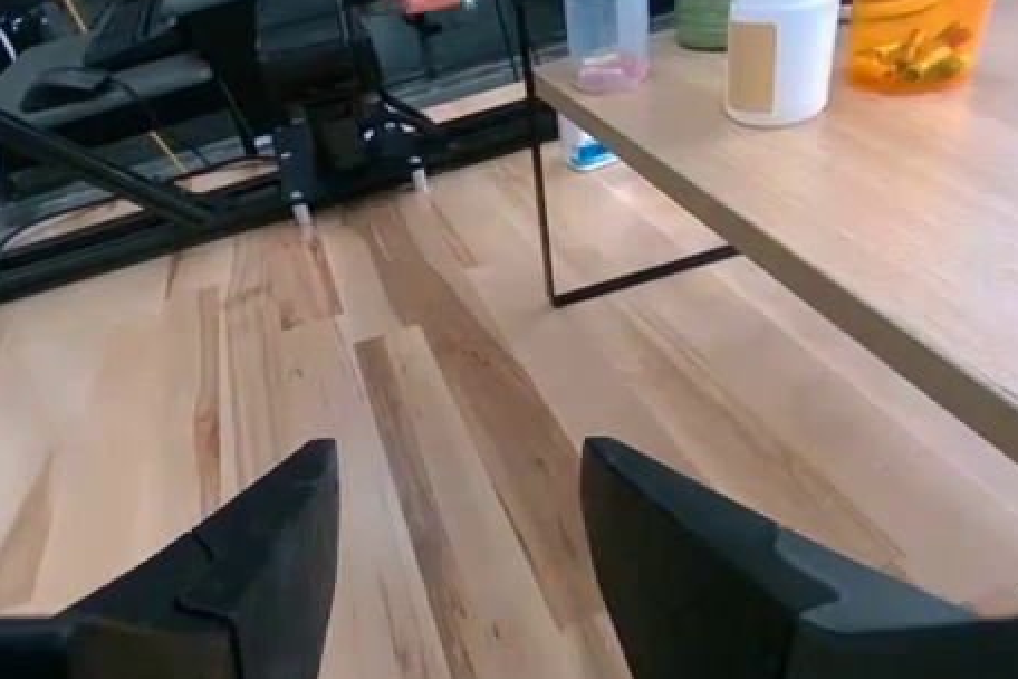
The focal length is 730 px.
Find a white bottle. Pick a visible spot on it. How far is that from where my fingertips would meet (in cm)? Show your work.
Where the fingertips would meet: pixel (473, 470), depth ~ 10.9 cm
White bottle: pixel (782, 30), depth ~ 23.7 cm
Ahead = object depth - fingertip depth = 23.7 - 10.9 = 12.8 cm
Right of the fingertips ~ 11.4 cm
Down from the fingertips ~ -12.3 cm
Distance = sqrt(ahead**2 + right**2 + down**2) = sqrt(12.8**2 + 11.4**2 + (-12.3)**2) = 21.1 cm
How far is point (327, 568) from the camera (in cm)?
9.3
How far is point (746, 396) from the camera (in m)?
0.359
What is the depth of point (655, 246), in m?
0.486
